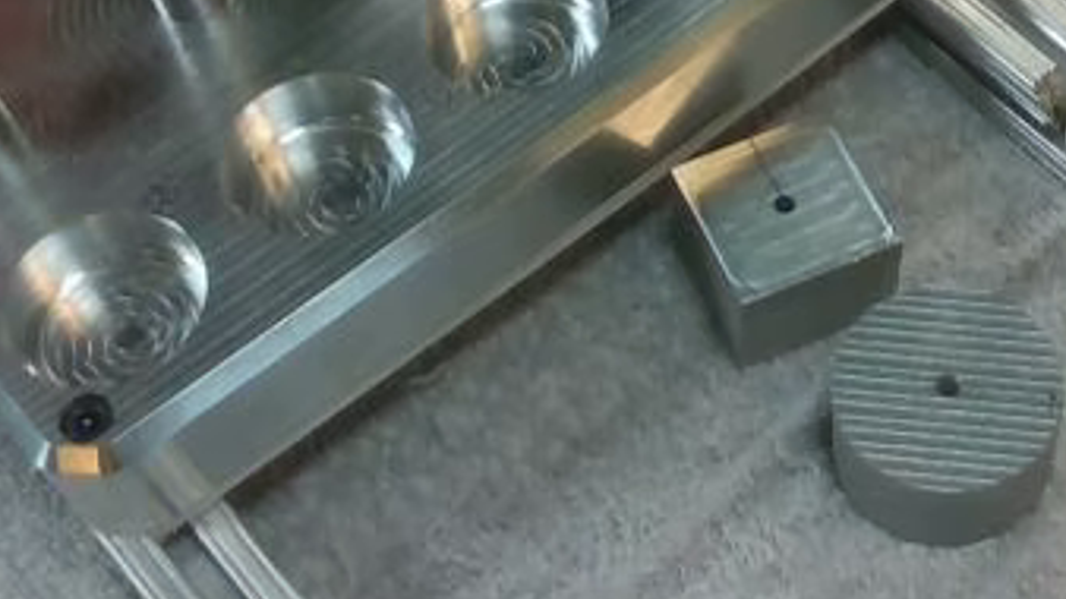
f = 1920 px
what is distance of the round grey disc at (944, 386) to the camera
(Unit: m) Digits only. 0.403
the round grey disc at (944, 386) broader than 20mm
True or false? True
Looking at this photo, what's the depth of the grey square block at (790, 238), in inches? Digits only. 16.5
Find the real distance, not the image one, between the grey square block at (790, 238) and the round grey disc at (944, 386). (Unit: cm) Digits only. 4.8
